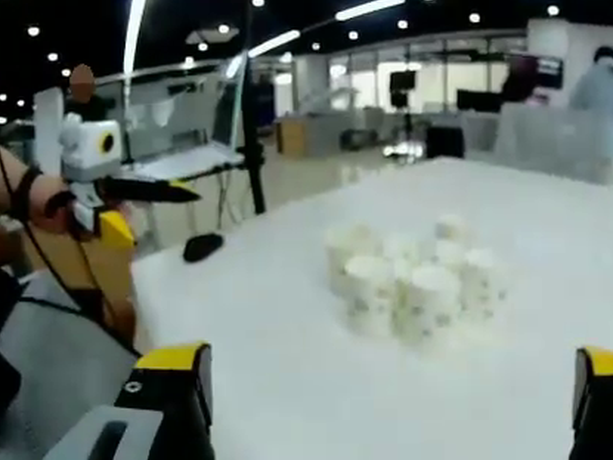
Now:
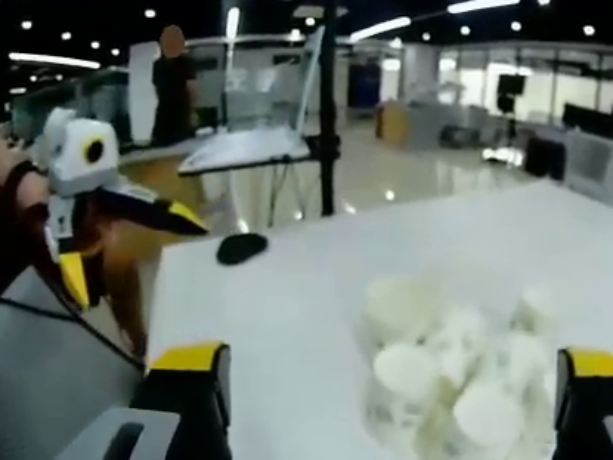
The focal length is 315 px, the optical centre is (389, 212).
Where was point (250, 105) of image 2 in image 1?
[151, 142]
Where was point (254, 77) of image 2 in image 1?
[153, 112]
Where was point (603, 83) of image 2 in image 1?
[493, 65]
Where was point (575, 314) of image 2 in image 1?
[487, 240]
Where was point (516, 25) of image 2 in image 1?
[402, 24]
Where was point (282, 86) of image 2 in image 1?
[181, 116]
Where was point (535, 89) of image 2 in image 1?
[427, 81]
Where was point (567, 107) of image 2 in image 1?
[460, 93]
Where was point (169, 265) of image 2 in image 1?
[140, 275]
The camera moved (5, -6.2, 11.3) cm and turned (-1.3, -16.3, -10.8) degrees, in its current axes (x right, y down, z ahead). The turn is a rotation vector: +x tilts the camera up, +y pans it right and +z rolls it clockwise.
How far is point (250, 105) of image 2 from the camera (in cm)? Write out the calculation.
Match in image 1: (151, 142)
Lens distortion: too large to triangulate
Estimated depth ≈ 495.9 cm
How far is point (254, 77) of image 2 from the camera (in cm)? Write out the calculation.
Match in image 1: (153, 112)
Lens distortion: too large to triangulate
Estimated depth ≈ 487.3 cm
